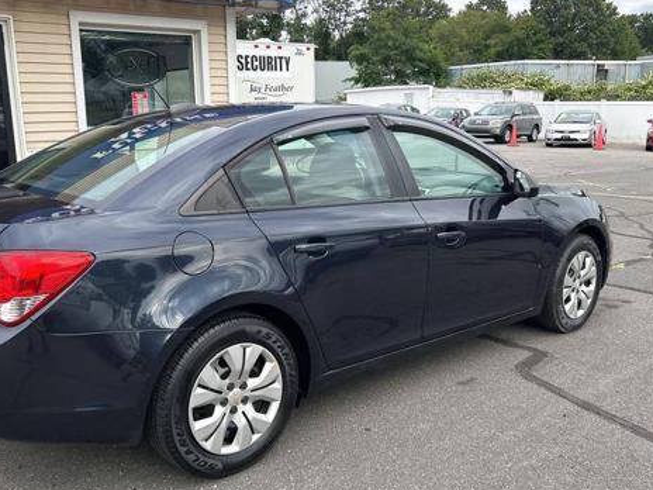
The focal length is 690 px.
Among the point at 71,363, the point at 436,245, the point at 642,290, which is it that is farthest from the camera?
the point at 642,290

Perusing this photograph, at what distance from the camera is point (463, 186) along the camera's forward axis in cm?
403

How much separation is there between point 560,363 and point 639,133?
95.7 ft

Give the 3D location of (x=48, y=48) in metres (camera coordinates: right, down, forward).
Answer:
(-3.41, -2.41, 8.38)

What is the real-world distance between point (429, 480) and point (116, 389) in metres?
1.40

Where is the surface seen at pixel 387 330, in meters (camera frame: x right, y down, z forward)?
(0.31, 0.44, 3.53)

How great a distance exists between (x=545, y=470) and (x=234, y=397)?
4.69 feet

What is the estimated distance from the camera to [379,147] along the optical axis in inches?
143

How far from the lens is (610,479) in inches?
119

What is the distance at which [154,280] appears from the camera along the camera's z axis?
2654mm

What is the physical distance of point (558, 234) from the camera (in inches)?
176

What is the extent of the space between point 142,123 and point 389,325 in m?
1.69

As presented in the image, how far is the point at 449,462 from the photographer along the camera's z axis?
313 cm

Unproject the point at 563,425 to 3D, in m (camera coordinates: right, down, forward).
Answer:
(1.20, 0.92, 3.49)

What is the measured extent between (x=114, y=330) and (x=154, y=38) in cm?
773

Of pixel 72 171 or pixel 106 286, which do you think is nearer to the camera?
pixel 106 286

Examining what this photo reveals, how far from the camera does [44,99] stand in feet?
27.7

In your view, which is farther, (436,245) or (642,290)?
(642,290)

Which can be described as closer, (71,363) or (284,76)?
(71,363)

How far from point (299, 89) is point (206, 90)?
2325mm

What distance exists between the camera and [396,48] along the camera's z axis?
47.9 metres

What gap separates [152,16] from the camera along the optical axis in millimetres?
9166

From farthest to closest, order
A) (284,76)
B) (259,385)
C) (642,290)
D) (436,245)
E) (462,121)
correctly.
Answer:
(462,121) > (284,76) > (642,290) > (436,245) > (259,385)
